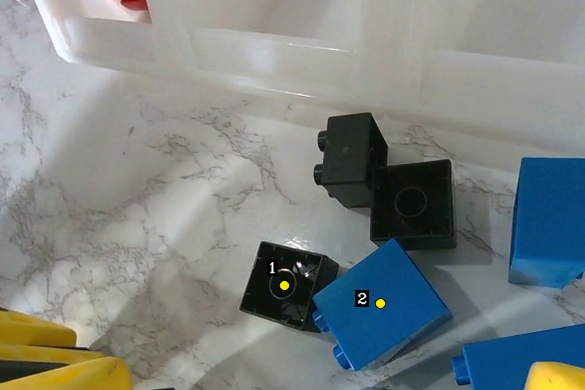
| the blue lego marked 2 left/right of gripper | right |
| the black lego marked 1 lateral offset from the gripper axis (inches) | left by 0.7 |
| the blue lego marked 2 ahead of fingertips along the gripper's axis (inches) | 1.9 |
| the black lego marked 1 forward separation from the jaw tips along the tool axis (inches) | 2.9 |
